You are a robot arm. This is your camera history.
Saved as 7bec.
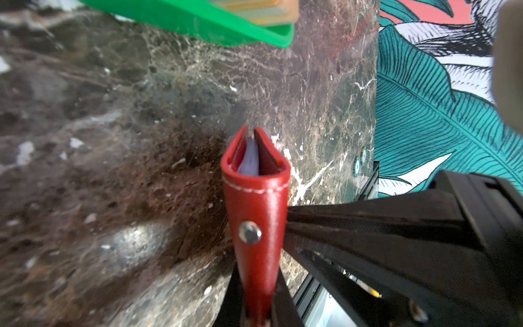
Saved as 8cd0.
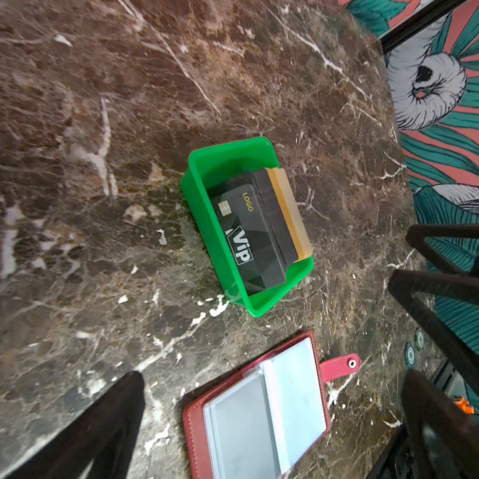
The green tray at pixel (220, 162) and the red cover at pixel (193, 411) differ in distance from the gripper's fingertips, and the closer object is the red cover.
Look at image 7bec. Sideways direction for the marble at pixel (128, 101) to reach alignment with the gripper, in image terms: right.
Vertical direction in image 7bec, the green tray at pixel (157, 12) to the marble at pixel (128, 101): down.
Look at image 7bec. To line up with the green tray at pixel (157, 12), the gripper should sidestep left.
